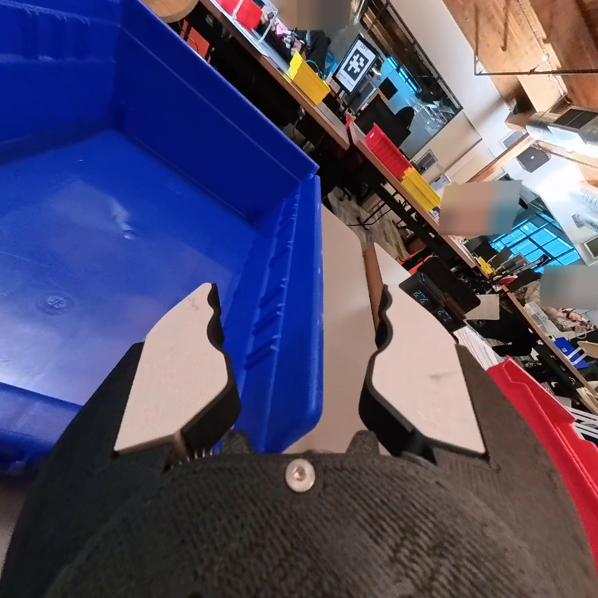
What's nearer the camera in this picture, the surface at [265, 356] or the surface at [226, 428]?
the surface at [226, 428]

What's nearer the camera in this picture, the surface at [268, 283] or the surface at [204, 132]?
the surface at [268, 283]

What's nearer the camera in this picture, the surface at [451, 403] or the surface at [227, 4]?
the surface at [451, 403]

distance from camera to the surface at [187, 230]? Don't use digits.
two hundred forty-one millimetres

